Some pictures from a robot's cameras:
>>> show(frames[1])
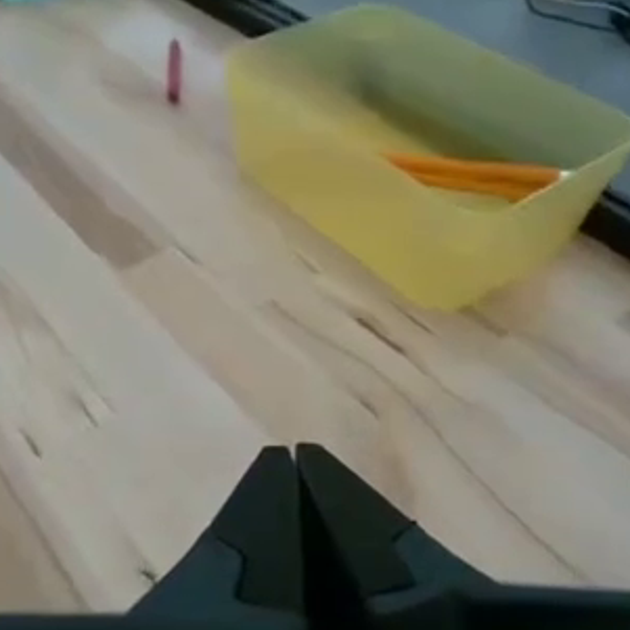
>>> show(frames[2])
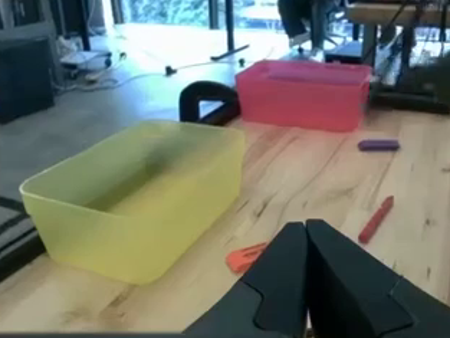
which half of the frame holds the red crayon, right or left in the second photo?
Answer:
right
